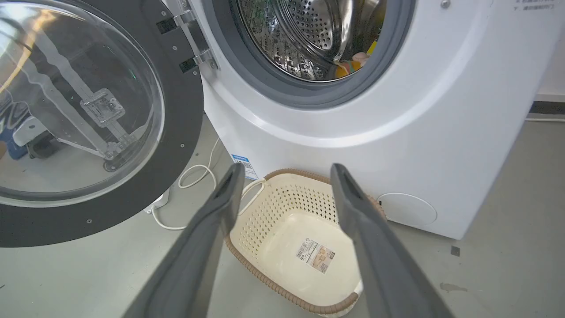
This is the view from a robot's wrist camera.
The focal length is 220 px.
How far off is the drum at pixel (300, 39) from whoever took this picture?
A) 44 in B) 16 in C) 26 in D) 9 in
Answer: C
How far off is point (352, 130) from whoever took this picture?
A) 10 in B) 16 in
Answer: B
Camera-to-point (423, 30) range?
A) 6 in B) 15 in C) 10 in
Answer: C
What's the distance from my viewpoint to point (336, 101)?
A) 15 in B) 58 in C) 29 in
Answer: A
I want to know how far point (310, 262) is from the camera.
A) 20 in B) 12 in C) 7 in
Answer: A
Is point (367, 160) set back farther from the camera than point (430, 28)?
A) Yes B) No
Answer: A
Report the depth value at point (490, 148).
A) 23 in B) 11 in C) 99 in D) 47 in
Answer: B
